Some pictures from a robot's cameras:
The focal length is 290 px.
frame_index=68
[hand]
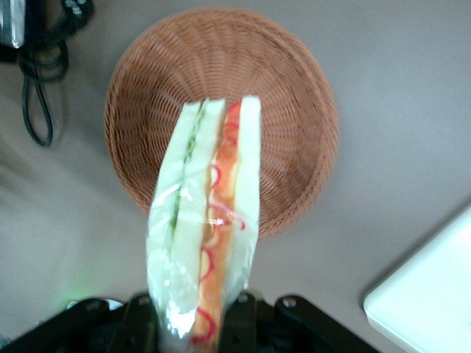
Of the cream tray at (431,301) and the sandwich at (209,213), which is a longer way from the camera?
cream tray

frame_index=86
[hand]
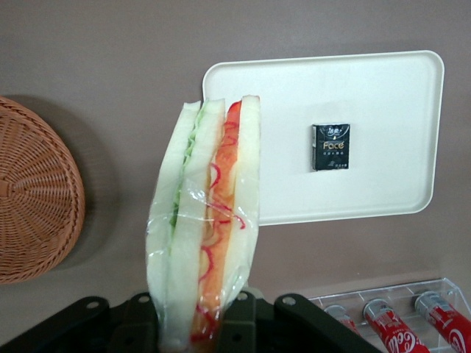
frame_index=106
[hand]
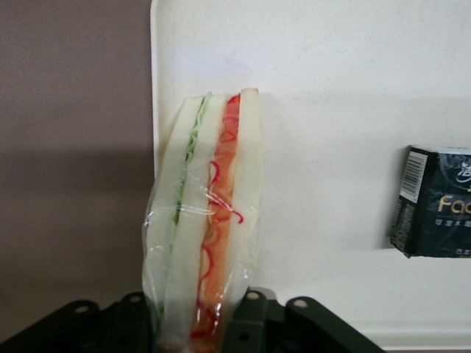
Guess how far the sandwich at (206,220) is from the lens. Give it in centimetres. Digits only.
11.5

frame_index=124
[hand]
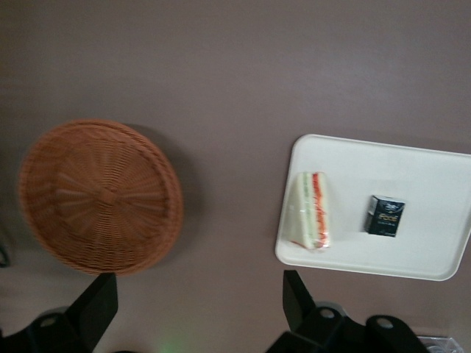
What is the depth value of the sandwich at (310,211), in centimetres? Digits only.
55.7

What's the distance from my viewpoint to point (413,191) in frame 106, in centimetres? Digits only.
18.8

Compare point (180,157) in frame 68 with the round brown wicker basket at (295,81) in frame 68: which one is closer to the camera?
point (180,157) in frame 68

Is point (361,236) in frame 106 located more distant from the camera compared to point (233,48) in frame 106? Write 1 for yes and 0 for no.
1

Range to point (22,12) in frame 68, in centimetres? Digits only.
30.7

